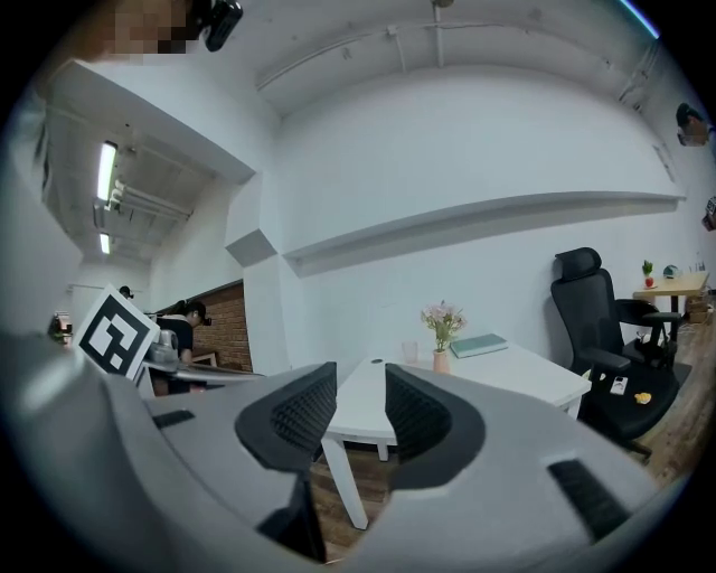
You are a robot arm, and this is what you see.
**Question:** What's the distance from my viewpoint to the surface at x=402, y=200? (in cm) Tell me briefly.
**Answer:** It's roughly 85.2 cm from the lens.

**Question:** I'm wondering how far the surface at x=420, y=363 is from the surface at x=403, y=218. (in cm) Tell me briefly.
**Answer:** My estimate is 73.8 cm.

**Question:** Estimate how far from the lens the surface at x=420, y=363 is. (in cm) Tell me briefly.
**Answer:** 73.2 cm or so.

**Question:** Is the surface at x=412, y=184 farther from the camera than the surface at x=348, y=409? Write 1 for yes and 0 for no.
**Answer:** 1

